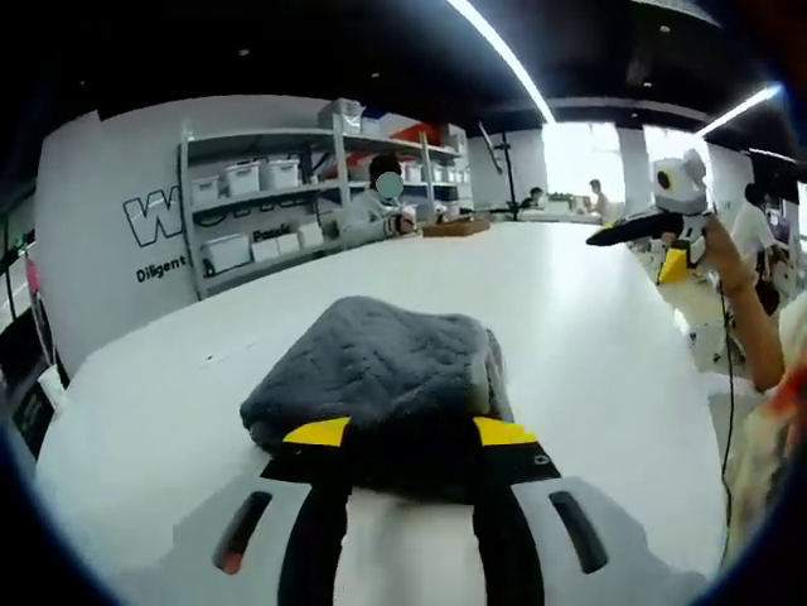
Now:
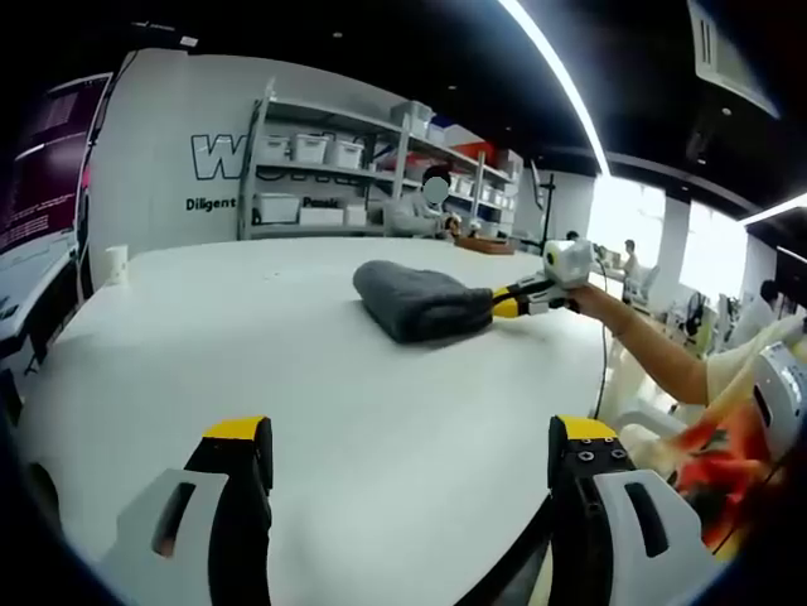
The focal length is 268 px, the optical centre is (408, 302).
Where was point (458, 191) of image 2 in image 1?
[408, 179]
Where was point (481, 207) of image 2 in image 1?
[436, 189]
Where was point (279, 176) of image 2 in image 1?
[221, 217]
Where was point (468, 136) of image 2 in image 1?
[404, 122]
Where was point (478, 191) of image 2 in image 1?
[429, 173]
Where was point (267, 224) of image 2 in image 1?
[222, 272]
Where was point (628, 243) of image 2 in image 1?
[593, 183]
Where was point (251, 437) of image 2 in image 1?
on the gripper
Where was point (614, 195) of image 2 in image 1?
[565, 140]
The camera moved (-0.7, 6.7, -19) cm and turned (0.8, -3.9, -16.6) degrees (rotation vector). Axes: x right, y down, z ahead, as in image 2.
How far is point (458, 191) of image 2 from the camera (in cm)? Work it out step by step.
In image 1: (408, 179)
Lens distortion: too large to triangulate
Estimated depth ≈ 336.8 cm
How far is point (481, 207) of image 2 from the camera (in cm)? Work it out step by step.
In image 1: (436, 189)
Lens distortion: too large to triangulate
Estimated depth ≈ 431.0 cm
